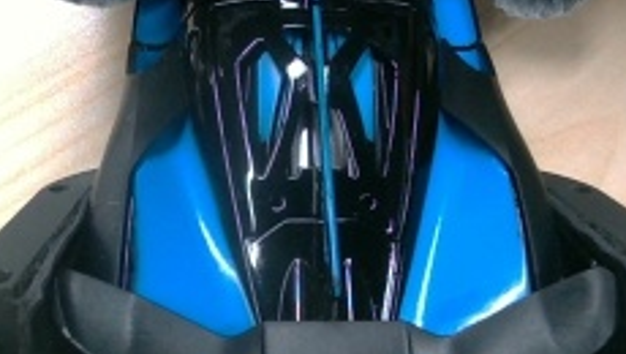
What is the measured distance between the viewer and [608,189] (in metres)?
0.122

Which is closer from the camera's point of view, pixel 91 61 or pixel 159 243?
pixel 159 243

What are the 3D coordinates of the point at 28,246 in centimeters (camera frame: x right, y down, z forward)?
(-3.4, 0.8, 6.7)

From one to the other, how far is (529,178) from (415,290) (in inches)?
0.89

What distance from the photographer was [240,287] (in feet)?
0.227

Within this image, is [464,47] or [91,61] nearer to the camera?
[464,47]

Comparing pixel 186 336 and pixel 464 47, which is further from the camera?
pixel 464 47

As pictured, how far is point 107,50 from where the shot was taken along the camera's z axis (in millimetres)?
129

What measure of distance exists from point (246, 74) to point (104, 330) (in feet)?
0.124

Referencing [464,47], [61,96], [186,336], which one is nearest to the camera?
[186,336]

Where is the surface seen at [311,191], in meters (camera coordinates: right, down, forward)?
(0.000, 0.002, 0.074)

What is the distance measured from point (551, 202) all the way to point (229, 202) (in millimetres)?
44

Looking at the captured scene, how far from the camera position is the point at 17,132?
0.116 m

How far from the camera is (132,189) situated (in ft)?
0.240

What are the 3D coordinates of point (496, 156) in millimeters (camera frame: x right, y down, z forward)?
(24, -3, 80)

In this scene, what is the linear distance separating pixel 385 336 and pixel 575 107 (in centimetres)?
9.0

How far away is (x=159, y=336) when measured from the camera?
6.1 cm

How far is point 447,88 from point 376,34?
0.49 inches

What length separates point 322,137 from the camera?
0.251 ft

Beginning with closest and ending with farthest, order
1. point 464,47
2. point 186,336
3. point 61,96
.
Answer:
point 186,336 < point 464,47 < point 61,96

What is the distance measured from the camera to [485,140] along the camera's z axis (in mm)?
81

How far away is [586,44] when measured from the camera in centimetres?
14.2
